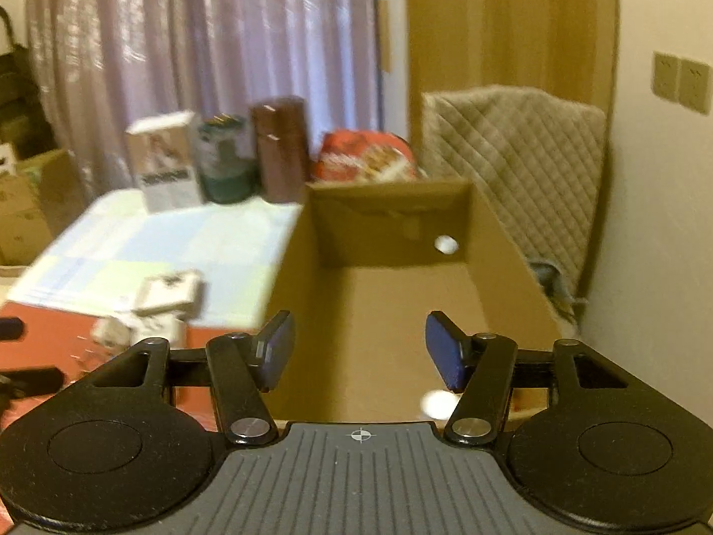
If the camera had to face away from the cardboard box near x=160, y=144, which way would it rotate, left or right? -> right
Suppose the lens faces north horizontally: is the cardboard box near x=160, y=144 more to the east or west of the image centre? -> west
